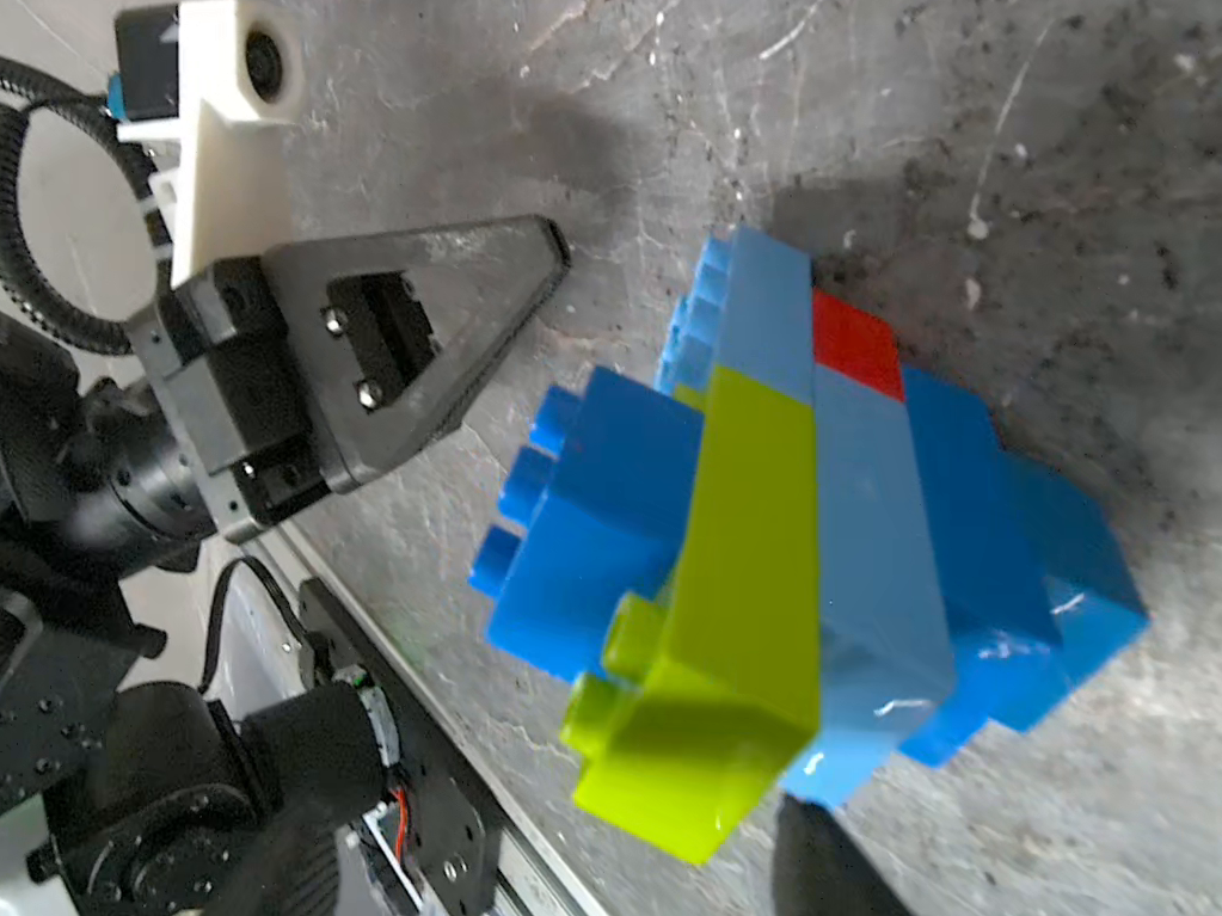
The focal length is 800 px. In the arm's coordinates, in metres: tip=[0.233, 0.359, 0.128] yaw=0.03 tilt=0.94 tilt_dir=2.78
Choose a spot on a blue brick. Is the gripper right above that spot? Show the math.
Blue brick: at (601, 478)
Spot straight below the gripper: (607, 816)
Offset right in the image ~ -0.015 m
Offset up in the image ~ 0.034 m
Image right, in the arm's axes = (cos(yaw), sin(yaw)) = (cos(0.03), sin(0.03)) = (1.000, 0.030)
Image up, in the arm's axes = (-sin(yaw), cos(yaw)) = (-0.030, 1.000)
Move = offset right * image right + offset up * image up = -0.015 * (1.000, 0.030) + 0.034 * (-0.030, 1.000) = (-0.016, 0.034) m
New position = tip + move = (0.233, 0.359) + (-0.016, 0.034) = (0.217, 0.393) m
Length of the move = sqrt((-0.016)**2 + 0.034**2) = 0.038 m
Lined up (within 0.02 m)? 0.038 >= 0.02, so no
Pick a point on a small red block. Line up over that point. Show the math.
Small red block: at (857, 349)
Spot straight below the gripper: (607, 816)
Offset right in the image ~ -0.021 m, after correcting for the viewing angle (in raw pixels, the point is right of the landing spot)
Offset up in the image ~ 0.047 m
Image right, in the arm's axes = (cos(yaw), sin(yaw)) = (cos(0.03), sin(0.03)) = (1.000, 0.030)
Image up, in the arm's axes = (-sin(yaw), cos(yaw)) = (-0.030, 1.000)
Move = offset right * image right + offset up * image up = -0.021 * (1.000, 0.030) + 0.047 * (-0.030, 1.000) = (-0.022, 0.046) m
New position = tip + move = (0.233, 0.359) + (-0.022, 0.046) = (0.211, 0.405) m
Length of the move = sqrt((-0.022)**2 + 0.046**2) = 0.051 m
Lined up already (within 0.02 m)? 0.051 >= 0.02, so no
